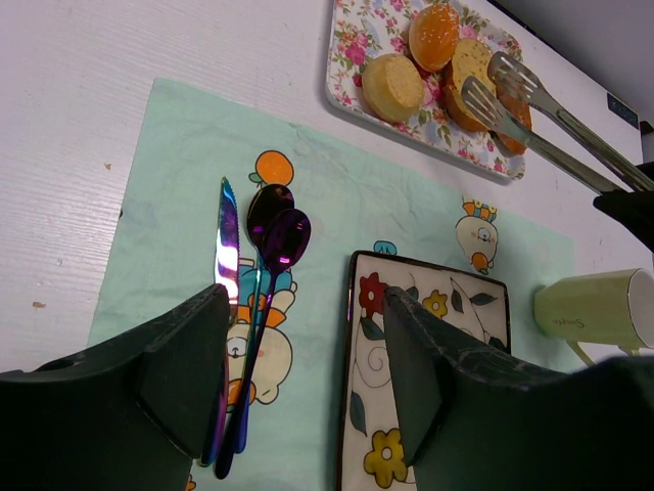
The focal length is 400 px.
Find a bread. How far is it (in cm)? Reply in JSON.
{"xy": [393, 92], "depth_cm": 38.2}
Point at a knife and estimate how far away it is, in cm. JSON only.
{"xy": [226, 265], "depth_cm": 31.6}
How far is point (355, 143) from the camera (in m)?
0.399
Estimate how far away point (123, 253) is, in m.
0.282
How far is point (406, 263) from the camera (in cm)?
38.5
